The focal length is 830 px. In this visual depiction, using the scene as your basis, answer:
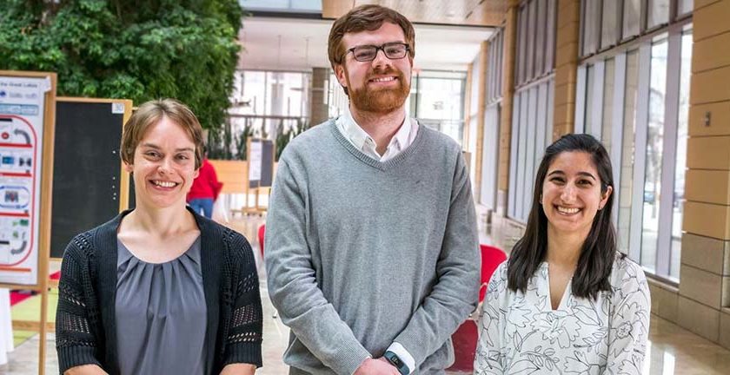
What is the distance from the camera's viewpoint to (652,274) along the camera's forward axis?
8.77 meters

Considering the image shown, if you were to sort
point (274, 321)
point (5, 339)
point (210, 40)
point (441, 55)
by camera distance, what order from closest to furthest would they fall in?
point (5, 339)
point (274, 321)
point (210, 40)
point (441, 55)

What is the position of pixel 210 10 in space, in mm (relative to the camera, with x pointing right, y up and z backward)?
(-2574, 2951, -13773)

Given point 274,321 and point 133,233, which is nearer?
point 133,233

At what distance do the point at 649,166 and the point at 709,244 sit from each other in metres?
2.69

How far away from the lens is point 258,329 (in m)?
2.09

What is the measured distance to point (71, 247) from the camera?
2016 millimetres

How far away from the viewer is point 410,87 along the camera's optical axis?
85.6 inches

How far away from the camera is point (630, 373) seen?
2.02m

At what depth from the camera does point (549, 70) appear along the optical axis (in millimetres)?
14805

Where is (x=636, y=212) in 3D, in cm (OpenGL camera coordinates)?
(330, -30, -1002)

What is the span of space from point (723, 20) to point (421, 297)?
6.01 m

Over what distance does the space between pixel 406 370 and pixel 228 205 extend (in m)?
17.3

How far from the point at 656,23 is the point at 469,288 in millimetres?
7937

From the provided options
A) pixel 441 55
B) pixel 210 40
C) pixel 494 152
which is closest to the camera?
pixel 210 40

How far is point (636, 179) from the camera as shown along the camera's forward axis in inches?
395

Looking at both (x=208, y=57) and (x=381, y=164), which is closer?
(x=381, y=164)

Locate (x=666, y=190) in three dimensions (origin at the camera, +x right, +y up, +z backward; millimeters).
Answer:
(3121, -31, -8531)

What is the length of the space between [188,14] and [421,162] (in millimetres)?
11477

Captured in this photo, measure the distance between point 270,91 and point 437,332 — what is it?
1319 inches

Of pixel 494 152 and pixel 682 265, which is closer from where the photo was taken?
pixel 682 265

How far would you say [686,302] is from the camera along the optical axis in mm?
7520

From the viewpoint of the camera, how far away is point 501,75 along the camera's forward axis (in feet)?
68.7
